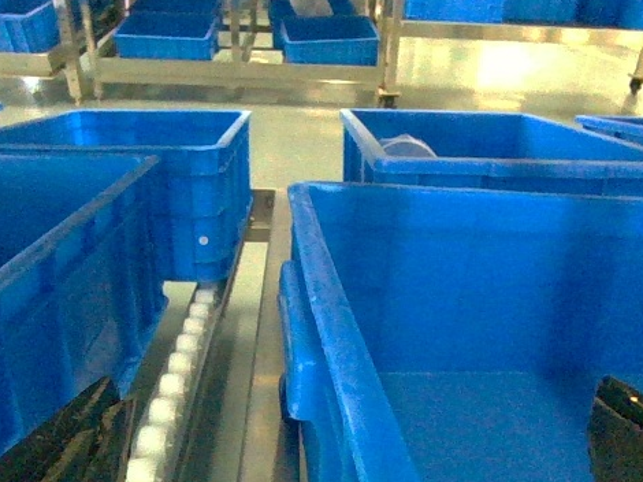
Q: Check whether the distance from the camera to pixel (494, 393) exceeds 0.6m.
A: no
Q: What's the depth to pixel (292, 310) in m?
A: about 0.265m
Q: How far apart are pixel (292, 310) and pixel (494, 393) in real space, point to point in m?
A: about 0.257m
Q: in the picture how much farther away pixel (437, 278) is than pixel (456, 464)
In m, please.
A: about 0.061m
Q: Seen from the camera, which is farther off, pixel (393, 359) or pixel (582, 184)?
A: pixel (582, 184)
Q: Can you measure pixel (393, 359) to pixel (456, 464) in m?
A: about 0.106m
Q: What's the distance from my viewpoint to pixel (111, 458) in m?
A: about 0.085m
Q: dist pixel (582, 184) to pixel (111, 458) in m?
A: about 0.609m
